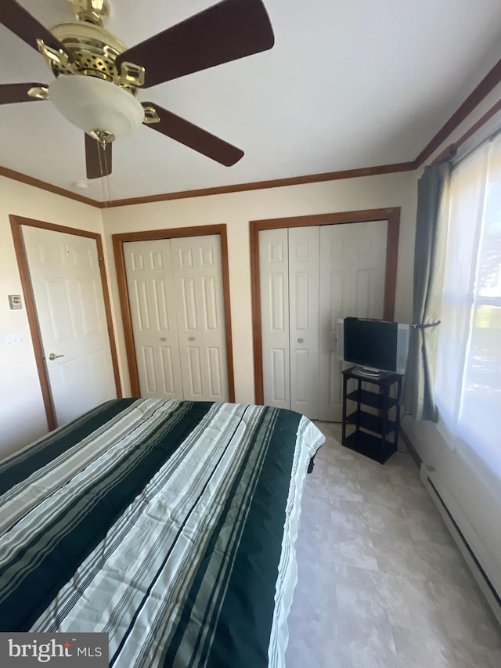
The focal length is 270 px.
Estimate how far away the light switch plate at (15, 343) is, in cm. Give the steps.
Opposite edges: (2, 342), (25, 340)
Real size: about 17.3 cm
Size in the image = sqrt((25 - 2)^2 + (342 - 340)^2) = 23 px
Depth = focal length * real size / size in the image = 270 * 17.3 / 23 = 203.1 cm
